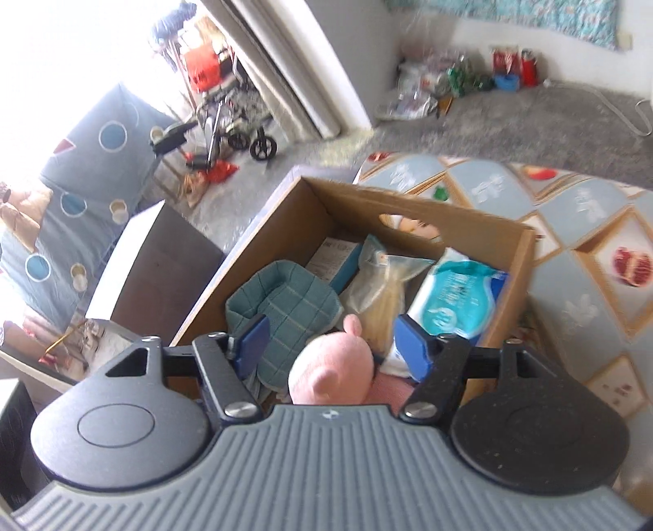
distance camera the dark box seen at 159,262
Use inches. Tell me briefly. 44.9 inches from the camera.
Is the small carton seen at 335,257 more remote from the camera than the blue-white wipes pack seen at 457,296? yes
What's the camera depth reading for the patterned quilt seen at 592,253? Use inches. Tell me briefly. 10.8 inches.
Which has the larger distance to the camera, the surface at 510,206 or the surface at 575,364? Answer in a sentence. The surface at 510,206 is deeper.
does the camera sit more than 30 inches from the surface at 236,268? no
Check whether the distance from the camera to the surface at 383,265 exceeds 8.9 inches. yes
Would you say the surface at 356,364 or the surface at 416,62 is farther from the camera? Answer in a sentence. It would be the surface at 416,62.
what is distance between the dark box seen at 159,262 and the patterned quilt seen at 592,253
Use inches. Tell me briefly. About 53.4 inches.
